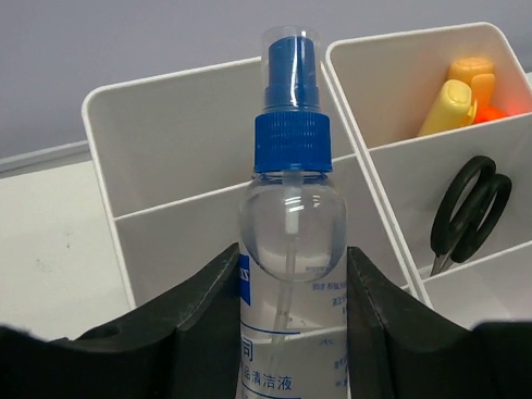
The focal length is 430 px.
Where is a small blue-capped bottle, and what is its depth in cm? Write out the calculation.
Location: (293, 376)
Endpoints: (241, 244), (345, 243)
Span in pixels = sqrt((345 - 241)**2 + (244 - 243)**2) = 104 px
True span ~ 2.9 cm
Depth = focal length * true span / span in pixels = 430 * 2.9 / 104 = 12.0 cm
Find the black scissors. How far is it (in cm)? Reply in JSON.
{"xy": [458, 235], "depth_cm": 20.4}
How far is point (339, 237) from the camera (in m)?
0.117
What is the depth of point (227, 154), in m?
0.192
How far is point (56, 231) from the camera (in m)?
0.281
